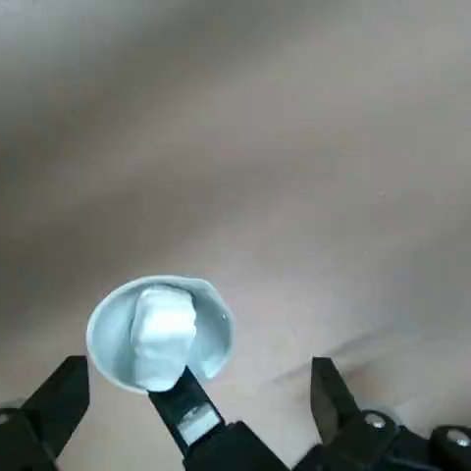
Measured from the fingertips, the modeling clay sample near column 163, row 335 is 45 millimetres away.
The forward offset of the crucible near column 108, row 339 from the gripper's fingertips along the approach axis is 45 millimetres.
In this image, the crucible near column 108, row 339 sits on the gripper's left.
